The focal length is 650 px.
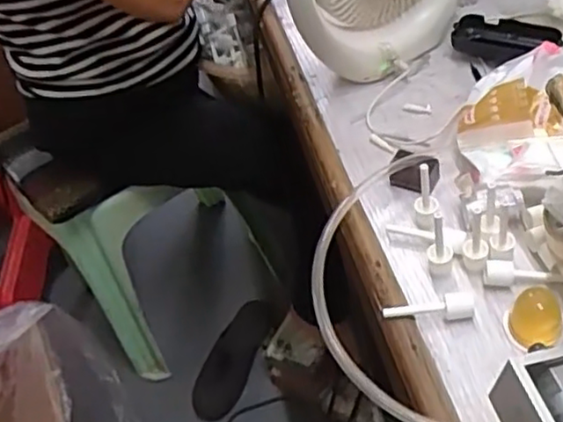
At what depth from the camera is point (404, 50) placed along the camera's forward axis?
655mm

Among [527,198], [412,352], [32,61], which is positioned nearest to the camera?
[412,352]

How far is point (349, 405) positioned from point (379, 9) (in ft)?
2.490

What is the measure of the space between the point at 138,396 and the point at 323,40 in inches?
34.87

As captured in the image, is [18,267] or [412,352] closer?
[412,352]

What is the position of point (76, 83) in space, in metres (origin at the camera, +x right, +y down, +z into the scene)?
(-0.259, -0.170, 0.908)

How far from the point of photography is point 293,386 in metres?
1.213

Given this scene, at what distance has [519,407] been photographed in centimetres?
33.7

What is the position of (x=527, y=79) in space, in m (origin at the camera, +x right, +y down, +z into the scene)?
(0.211, -0.113, 0.528)

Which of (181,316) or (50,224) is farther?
(181,316)

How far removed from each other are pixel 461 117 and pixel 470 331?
19.5 centimetres

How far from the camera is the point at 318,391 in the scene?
1190 mm

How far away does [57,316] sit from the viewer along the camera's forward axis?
928 mm

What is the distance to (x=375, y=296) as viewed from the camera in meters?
0.492

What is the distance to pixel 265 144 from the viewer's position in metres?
0.999

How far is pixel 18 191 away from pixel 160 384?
45.3cm

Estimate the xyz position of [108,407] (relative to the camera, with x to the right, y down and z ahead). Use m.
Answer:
(-0.214, 0.250, 0.938)

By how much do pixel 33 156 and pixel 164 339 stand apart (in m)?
0.607

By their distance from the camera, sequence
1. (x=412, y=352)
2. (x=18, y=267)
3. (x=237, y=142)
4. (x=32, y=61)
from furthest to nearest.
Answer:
(x=18, y=267), (x=237, y=142), (x=32, y=61), (x=412, y=352)

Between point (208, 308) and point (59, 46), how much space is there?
0.791m

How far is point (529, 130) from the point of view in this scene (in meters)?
0.529

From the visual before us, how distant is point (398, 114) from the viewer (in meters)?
0.620

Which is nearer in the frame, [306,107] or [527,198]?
[527,198]
